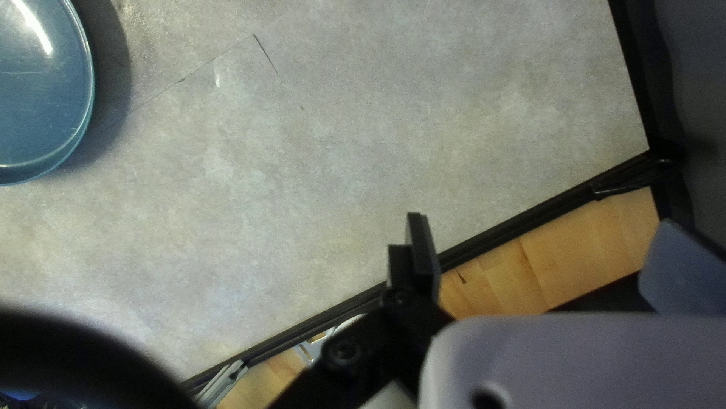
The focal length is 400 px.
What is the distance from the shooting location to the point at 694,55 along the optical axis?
1.137ft

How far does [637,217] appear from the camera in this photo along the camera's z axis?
1.521 feet

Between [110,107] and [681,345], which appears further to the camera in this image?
[110,107]

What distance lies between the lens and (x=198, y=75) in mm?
383

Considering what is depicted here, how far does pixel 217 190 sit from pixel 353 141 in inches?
6.09

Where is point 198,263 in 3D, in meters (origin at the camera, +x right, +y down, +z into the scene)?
(-0.183, 0.072, 0.460)

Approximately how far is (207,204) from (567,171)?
39.3 centimetres

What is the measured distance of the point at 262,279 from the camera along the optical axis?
472 millimetres

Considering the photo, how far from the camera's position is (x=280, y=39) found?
1.225ft

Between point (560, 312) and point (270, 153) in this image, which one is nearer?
point (270, 153)

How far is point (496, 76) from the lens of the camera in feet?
1.293

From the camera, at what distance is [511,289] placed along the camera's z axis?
499 mm

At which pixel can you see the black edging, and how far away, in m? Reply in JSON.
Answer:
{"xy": [529, 217], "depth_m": 0.448}

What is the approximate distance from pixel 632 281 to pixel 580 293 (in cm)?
6.0

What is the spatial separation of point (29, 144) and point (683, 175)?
670mm

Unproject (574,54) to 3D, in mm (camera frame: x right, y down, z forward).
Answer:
(211, -143, 390)

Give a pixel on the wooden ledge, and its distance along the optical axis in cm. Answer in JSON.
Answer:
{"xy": [559, 257], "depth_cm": 48.2}

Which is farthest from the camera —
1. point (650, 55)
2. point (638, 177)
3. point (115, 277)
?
point (115, 277)

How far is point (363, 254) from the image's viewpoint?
1.522ft
